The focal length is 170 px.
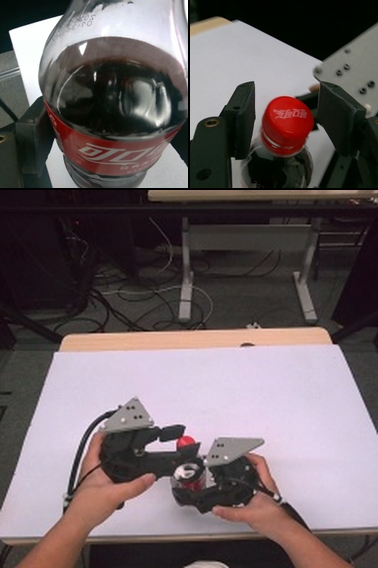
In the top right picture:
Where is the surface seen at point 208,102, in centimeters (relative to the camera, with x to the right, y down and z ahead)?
(-15.9, 1.7, 34.9)

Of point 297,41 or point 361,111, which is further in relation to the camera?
point 297,41

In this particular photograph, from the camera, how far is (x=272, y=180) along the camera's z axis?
0.412 ft

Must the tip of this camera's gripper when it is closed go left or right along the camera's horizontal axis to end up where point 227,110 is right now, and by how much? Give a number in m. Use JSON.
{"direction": "left", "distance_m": 0.030}

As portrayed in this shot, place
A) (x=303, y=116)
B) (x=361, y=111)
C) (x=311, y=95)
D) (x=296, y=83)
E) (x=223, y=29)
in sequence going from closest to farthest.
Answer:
1. (x=361, y=111)
2. (x=303, y=116)
3. (x=311, y=95)
4. (x=296, y=83)
5. (x=223, y=29)

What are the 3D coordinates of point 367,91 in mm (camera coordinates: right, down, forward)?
(54, -2, 113)

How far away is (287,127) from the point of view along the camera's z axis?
10.2 cm

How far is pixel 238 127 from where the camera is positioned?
78 mm

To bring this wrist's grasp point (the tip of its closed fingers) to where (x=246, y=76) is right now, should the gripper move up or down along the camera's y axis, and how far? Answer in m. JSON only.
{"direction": "up", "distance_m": 0.047}

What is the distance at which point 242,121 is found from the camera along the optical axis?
79 millimetres

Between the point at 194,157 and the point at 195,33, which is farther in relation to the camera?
the point at 195,33

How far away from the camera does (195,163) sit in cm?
5.1

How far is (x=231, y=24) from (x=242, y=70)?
24.9 centimetres

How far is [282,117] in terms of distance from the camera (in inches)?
4.19

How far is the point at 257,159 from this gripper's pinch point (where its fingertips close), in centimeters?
5.6

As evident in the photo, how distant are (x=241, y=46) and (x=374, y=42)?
44.7cm

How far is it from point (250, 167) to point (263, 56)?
0.406 m

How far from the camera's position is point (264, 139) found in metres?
0.113

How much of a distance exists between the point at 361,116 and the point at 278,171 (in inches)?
3.03

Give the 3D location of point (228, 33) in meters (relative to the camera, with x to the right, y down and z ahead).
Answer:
(-0.181, -0.196, 0.546)

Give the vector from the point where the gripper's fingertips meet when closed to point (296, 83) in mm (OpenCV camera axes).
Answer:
(29, -30, 340)

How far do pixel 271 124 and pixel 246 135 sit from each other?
2.2 centimetres

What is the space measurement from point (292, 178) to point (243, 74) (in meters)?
0.339

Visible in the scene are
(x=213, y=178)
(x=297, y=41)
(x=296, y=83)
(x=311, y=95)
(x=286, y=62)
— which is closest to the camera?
(x=213, y=178)

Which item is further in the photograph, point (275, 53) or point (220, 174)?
point (275, 53)

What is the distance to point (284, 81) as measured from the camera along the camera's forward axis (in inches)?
17.57

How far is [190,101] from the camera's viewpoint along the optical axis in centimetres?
34.0
